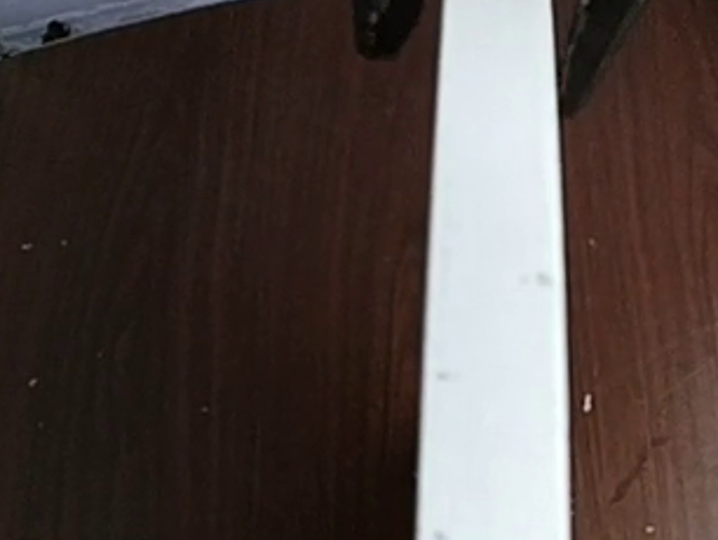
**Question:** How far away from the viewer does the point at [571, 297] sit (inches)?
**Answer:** 17.4 in

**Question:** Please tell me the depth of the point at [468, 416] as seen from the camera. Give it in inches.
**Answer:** 3.0 in

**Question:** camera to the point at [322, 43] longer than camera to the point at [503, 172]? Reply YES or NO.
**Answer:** YES

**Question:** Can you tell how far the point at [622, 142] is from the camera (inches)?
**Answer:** 19.1 in

